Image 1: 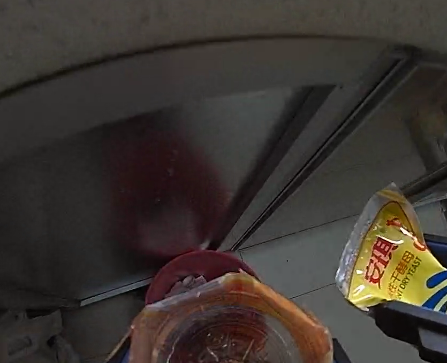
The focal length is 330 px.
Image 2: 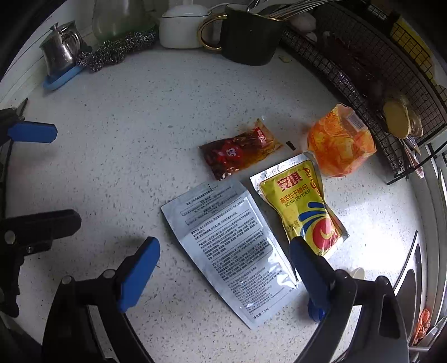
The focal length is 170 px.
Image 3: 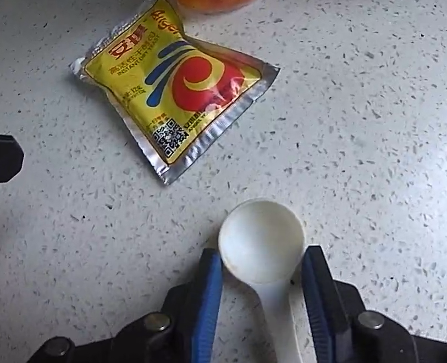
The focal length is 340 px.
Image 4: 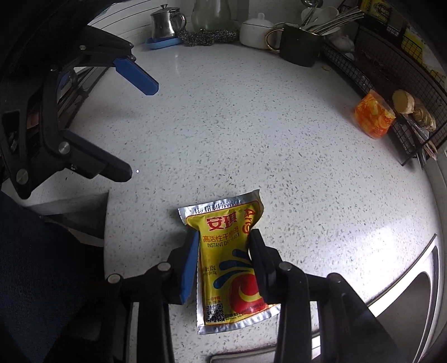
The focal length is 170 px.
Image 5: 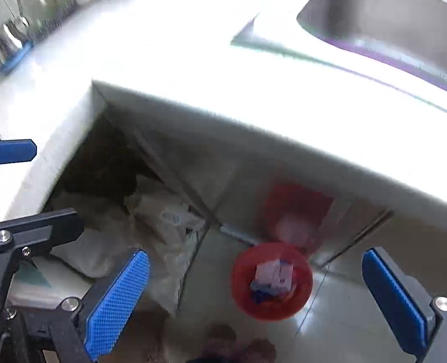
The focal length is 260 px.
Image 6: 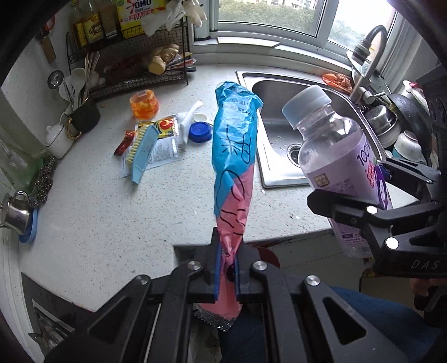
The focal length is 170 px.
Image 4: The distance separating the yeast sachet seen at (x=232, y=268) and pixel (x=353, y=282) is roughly 10.2 cm.
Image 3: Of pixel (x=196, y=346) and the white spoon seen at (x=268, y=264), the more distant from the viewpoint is the white spoon seen at (x=268, y=264).
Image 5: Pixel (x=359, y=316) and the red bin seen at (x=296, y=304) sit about 32.0 cm from each other.
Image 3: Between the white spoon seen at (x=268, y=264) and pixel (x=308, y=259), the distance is 1.7 cm.
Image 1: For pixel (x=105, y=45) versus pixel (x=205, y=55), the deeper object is pixel (x=205, y=55).
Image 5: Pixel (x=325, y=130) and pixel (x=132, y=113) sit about 20.1 cm from each other.
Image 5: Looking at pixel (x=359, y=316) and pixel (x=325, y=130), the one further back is pixel (x=359, y=316).
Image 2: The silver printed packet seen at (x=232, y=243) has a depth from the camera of 12.1 cm.
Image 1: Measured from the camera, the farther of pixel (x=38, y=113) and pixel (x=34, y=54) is pixel (x=38, y=113).
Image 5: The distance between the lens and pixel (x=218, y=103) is 20.2 cm.
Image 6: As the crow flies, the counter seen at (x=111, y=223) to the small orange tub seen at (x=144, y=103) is 24.5 cm.
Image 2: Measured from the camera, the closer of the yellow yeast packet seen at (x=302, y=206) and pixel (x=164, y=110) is the yellow yeast packet seen at (x=302, y=206).
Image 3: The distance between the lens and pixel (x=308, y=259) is 10.3 cm.
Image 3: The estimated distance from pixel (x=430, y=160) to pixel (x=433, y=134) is 1.3 cm.
